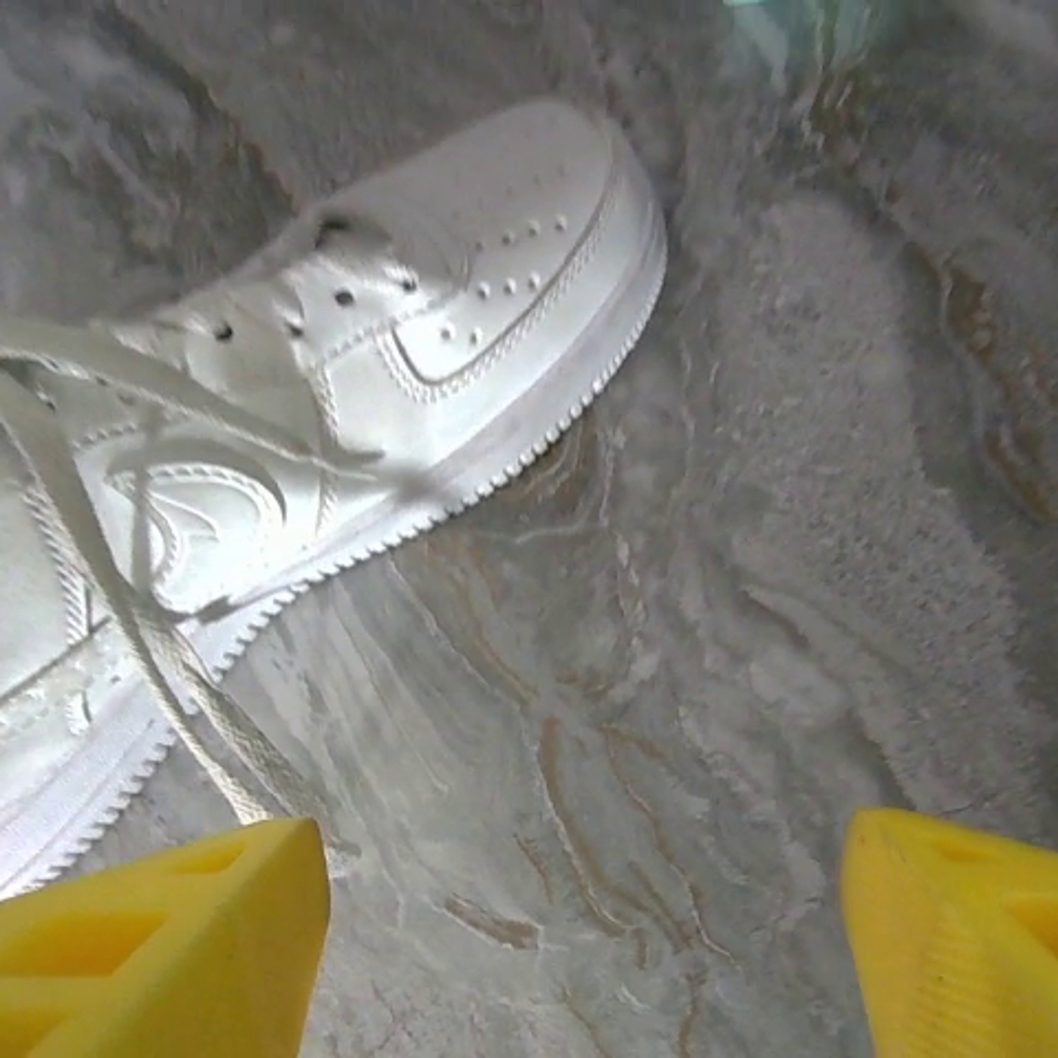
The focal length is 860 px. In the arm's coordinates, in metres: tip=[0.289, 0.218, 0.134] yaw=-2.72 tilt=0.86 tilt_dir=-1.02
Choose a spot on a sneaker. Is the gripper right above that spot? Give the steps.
Sneaker: pixel (267, 419)
Going straight down, the gripper lands at: (660, 881)
Error right in the picture ≈ -0.072 m
Error up in the picture ≈ 0.091 m
Picture right, in the arm's axes = (cos(yaw), sin(yaw)) = (cos(-2.72), sin(-2.72)) = (-0.912, -0.409)
Picture up, in the arm's axes = (-sin(yaw), cos(yaw)) = (0.409, -0.912)
Move = error right × picture right + error up × picture up = -0.072 × (-0.912, -0.409) + 0.091 × (0.409, -0.912) = (0.103, -0.054) m
New position = tip + move = (0.289, 0.218) + (0.103, -0.054) = (0.392, 0.164) m
Length of the move = √(0.103² + (-0.054)²) = 0.116 m
Lined up (within 0.02 m)? 0.116 ≥ 0.02, so no
